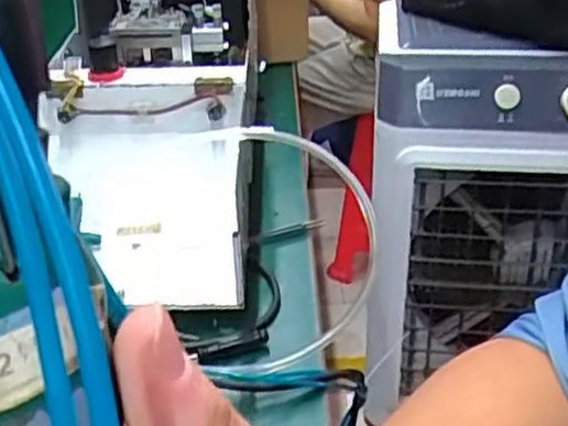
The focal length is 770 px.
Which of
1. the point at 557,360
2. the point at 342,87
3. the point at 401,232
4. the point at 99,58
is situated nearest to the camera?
the point at 557,360

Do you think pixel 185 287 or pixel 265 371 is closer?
pixel 265 371

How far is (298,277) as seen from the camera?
0.734 meters

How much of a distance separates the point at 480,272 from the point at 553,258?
0.084m

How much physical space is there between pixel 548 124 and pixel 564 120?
15 mm

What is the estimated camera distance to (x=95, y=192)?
2.477 feet

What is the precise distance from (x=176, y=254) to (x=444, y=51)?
1.186ft

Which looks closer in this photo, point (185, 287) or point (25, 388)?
point (25, 388)

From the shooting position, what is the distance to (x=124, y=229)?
0.756 metres

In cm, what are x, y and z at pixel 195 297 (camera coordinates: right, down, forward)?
(-9.6, 9.1, 82.4)

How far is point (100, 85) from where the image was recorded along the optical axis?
750mm

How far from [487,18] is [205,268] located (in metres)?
0.423

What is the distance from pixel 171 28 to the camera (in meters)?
0.785

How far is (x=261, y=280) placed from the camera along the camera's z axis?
726mm

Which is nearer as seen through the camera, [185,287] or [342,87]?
[185,287]

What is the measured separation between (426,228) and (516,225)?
0.358 ft

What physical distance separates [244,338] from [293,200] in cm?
22.1

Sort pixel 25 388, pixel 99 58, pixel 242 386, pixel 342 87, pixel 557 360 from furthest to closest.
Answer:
pixel 342 87
pixel 99 58
pixel 242 386
pixel 557 360
pixel 25 388

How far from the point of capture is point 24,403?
0.141 meters

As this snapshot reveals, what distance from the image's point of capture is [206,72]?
762 mm

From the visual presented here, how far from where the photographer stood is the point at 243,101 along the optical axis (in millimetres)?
730

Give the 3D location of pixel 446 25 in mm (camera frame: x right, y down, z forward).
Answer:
(189, -219, 898)

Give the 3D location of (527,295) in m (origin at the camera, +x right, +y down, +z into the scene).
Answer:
(0.291, 0.099, 0.935)
